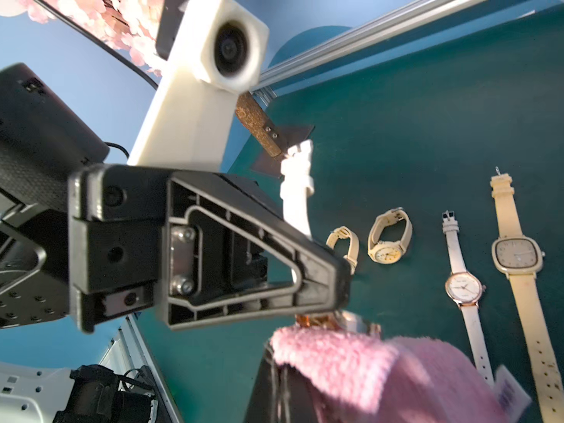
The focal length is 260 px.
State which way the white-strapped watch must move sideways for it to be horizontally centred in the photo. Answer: Left.
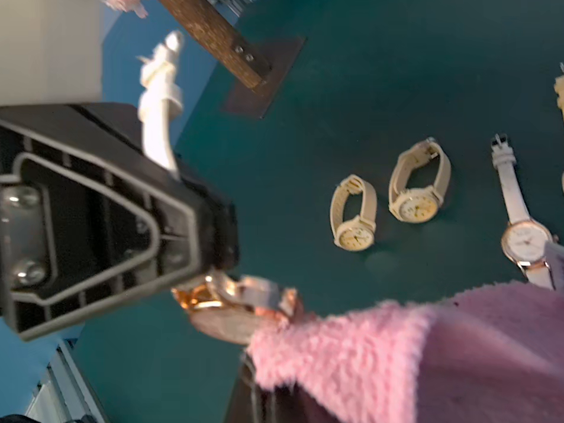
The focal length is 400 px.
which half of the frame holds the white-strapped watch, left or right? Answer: Right.
